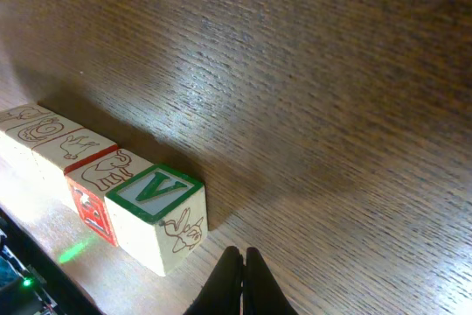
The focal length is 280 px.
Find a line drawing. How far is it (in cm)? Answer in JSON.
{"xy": [187, 232], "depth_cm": 11.7}
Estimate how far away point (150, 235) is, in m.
0.101
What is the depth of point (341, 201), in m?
0.085
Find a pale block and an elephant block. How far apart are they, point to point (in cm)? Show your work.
Pale block: pixel (156, 204), depth ~ 10.7 cm
Elephant block: pixel (92, 179), depth ~ 12.3 cm
Offset across the image ~ 3.4 cm
Depth offset = 12.3 - 10.7 = 1.6 cm
Total distance = sqrt(offset across the image**2 + depth offset**2) = sqrt(3.4**2 + 1.6**2) = 3.8 cm
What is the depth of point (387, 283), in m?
0.088
